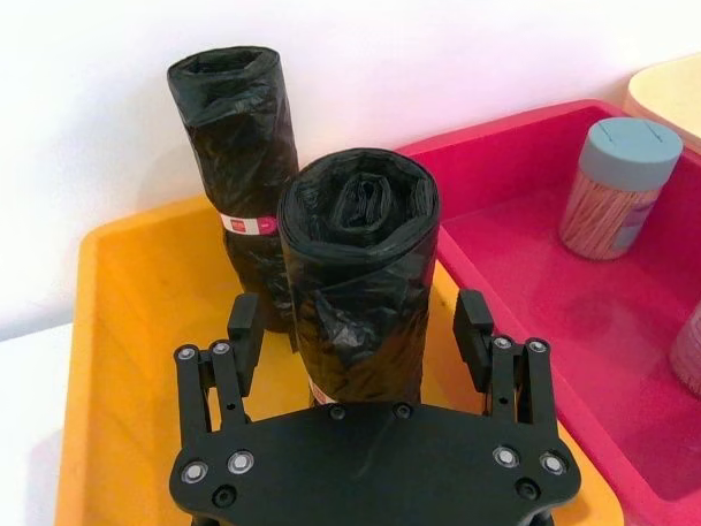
Give the 3D distance separating the garbage bag at (362,274) and the yellow bin at (128,333).
A. 111 mm
B. 212 mm
Answer: B
Give the 3D distance separating the spot at (284,143) and the spot at (571,21).
A. 146 mm
B. 228 mm
Answer: B
Give the 3D distance separating the spot at (536,228) and the spot at (144,469).
A. 609 mm
B. 146 mm
C. 298 mm
Answer: C
